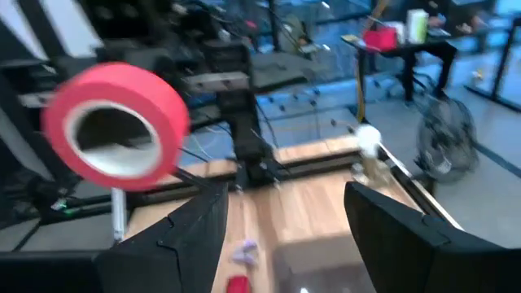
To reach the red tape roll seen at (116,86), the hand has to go left.
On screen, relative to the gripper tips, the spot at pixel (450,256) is lower.
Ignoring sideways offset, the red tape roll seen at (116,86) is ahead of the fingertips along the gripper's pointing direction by 2.3 cm.
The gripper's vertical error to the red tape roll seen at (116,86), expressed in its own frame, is 4.0 cm up.
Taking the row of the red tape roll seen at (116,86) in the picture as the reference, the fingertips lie below it.
